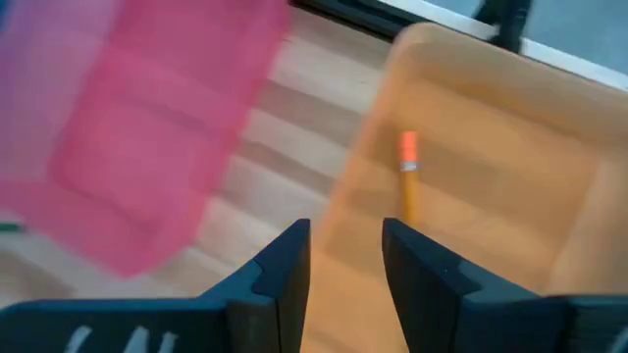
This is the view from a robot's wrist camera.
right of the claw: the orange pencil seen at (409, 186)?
Yes.
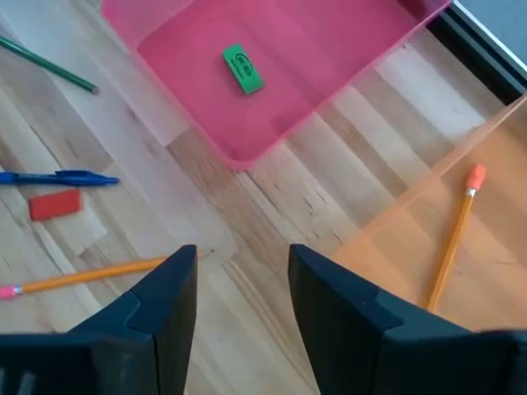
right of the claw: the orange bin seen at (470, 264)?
Yes.
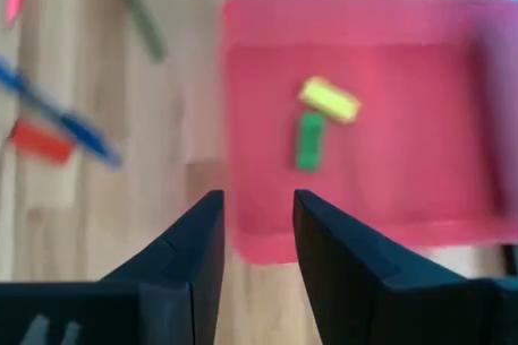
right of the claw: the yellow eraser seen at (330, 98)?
Yes.
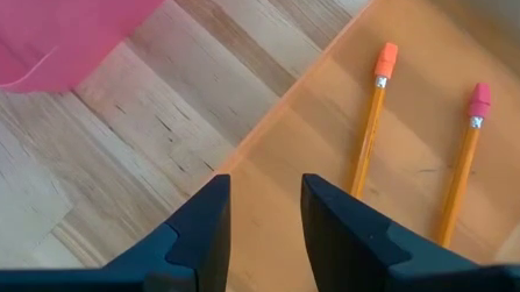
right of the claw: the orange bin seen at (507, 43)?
Yes.
